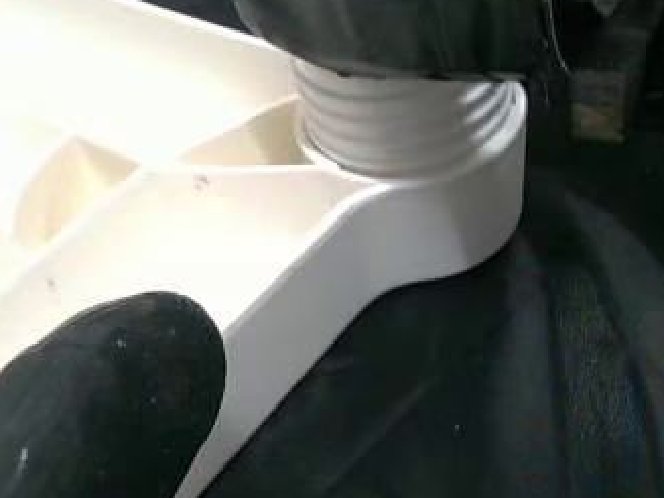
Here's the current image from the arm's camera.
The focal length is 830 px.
**Question:** I want to know how far the spot at pixel (x=640, y=9) is from the camera. [cm]
**Answer:** Approximately 11.2 cm.

**Question:** What's nearer the camera in this picture, the spot at pixel (x=616, y=431) or the spot at pixel (x=102, y=332)?
**Answer:** The spot at pixel (x=102, y=332) is closer to the camera.

**Question:** Say which is more distant from the camera: the spot at pixel (x=325, y=196) or the spot at pixel (x=47, y=421).
**Answer:** the spot at pixel (x=325, y=196)

**Question:** distance from camera to the spot at pixel (x=340, y=143), in cm?
**Answer:** It's 17.8 cm away.

**Question:** What's the 3D distance the spot at pixel (x=640, y=9) to the spot at pixel (x=325, y=196), in cm?
**Answer:** It's about 8.7 cm.

**Question:** How far is the spot at pixel (x=478, y=116) from where the picture was taken, in cm?
**Answer:** 17.2 cm from the camera.

